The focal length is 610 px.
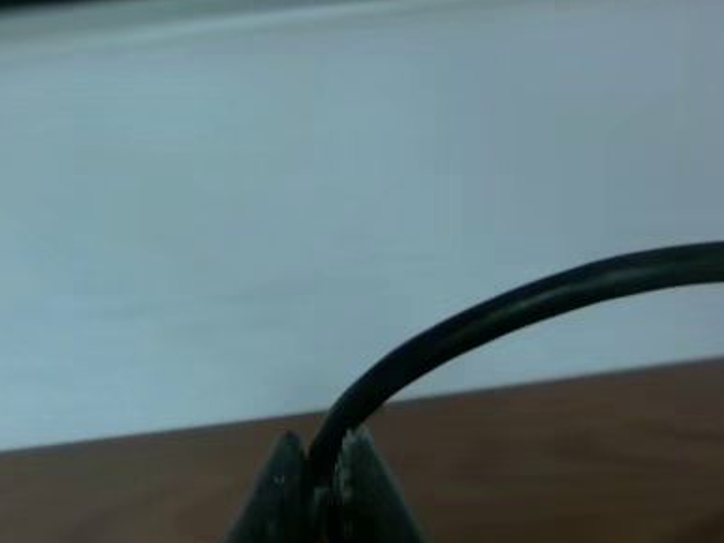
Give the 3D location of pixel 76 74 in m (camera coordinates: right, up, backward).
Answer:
(-0.196, 0.135, -0.401)

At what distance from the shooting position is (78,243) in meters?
0.458

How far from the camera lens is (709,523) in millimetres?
485

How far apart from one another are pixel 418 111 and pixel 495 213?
0.368 feet

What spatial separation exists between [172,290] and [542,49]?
0.340 m

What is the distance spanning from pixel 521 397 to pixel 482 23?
0.348 metres

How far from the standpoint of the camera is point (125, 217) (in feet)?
1.491

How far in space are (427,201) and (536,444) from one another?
0.786ft

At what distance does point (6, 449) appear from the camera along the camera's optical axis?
0.550 meters

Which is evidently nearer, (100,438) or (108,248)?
(108,248)

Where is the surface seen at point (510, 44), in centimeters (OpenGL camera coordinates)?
(10.6, 16.5, -45.0)

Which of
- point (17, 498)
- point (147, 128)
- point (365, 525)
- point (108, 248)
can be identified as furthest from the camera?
point (17, 498)

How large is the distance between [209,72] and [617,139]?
32.2cm

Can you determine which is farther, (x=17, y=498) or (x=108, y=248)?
(x=17, y=498)

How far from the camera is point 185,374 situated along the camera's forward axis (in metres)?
0.538

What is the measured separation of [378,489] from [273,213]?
41.5 centimetres

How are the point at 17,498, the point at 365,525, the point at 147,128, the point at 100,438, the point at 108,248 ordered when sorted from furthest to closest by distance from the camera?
the point at 100,438, the point at 17,498, the point at 108,248, the point at 147,128, the point at 365,525

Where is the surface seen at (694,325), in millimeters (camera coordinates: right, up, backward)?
(320, -53, -617)

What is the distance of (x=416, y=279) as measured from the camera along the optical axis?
0.531 m

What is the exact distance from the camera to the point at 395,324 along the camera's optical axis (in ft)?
1.803

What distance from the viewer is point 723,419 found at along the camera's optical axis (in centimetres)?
57.5

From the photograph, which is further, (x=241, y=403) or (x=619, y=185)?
(x=241, y=403)

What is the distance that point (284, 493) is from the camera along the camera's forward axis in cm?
7.1
